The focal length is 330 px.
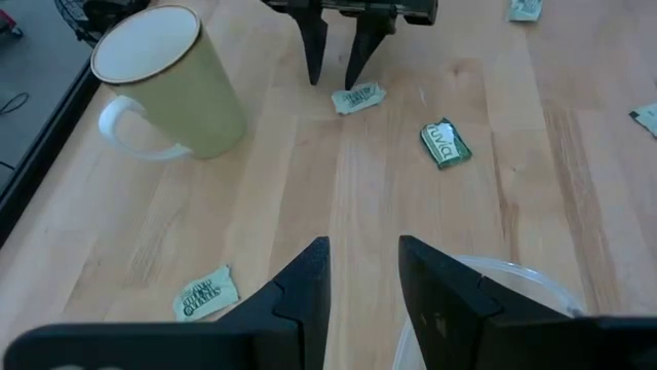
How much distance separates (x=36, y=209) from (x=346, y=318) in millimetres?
365

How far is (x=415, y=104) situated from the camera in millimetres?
337

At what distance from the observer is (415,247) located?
0.096 m

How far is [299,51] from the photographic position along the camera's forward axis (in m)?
0.410

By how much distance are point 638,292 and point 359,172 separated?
219 millimetres

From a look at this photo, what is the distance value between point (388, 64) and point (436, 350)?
0.346 m

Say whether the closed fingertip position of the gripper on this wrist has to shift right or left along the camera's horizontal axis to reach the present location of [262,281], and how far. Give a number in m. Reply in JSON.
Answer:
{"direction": "left", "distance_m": 0.068}

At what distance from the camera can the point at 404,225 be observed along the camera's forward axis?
0.912ft

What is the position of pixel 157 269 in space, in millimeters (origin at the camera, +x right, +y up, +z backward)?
(-158, -74, -301)

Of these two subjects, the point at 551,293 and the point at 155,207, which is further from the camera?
the point at 155,207

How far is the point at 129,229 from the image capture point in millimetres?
329

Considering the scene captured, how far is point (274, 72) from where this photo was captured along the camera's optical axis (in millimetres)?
401

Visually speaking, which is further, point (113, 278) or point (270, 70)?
point (270, 70)

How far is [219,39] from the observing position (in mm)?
456

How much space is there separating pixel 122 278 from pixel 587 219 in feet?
1.302

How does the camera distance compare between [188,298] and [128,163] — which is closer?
[188,298]

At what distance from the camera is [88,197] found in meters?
0.359

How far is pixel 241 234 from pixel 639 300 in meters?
0.302

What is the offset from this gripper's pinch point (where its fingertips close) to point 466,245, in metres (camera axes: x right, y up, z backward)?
(0.096, -0.025, -0.151)

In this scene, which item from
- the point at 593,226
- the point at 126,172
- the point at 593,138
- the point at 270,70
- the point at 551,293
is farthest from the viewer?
the point at 270,70

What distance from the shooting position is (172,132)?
1.009ft

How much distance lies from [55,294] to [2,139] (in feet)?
7.320

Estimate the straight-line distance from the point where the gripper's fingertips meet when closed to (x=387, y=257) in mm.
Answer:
166

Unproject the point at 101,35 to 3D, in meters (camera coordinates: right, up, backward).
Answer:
(-0.359, 0.239, -0.513)

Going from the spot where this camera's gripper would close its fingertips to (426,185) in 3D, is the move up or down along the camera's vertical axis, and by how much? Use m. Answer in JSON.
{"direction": "up", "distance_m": 0.022}

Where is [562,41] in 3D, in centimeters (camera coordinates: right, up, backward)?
(24.0, 15.2, -34.1)

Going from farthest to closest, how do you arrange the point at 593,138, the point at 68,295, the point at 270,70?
the point at 270,70, the point at 68,295, the point at 593,138
